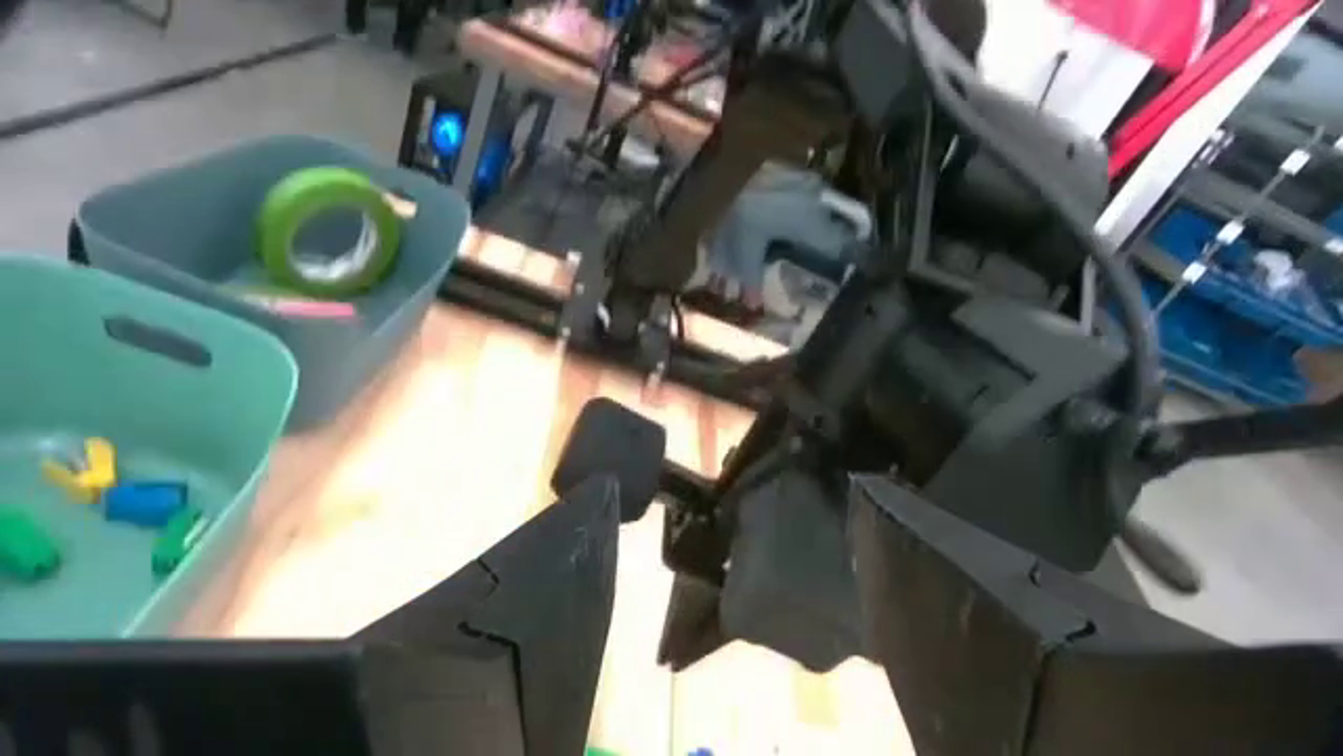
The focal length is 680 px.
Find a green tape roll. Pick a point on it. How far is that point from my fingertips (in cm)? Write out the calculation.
Where the fingertips would meet: pixel (739, 503), depth ≈ 11.0 cm
Green tape roll: pixel (315, 192), depth ≈ 55.8 cm
Forward = object depth - fingertip depth = 55.8 - 11.0 = 44.8 cm
Right of the fingertips ≈ -30.8 cm
Down from the fingertips ≈ -17.8 cm
Straight-line distance = √(forward² + right² + down²) = √(44.8² + (-30.8)² + (-17.8)²) = 57.2 cm
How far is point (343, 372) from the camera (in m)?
0.484
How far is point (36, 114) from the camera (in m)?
2.059
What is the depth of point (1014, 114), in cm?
22.8
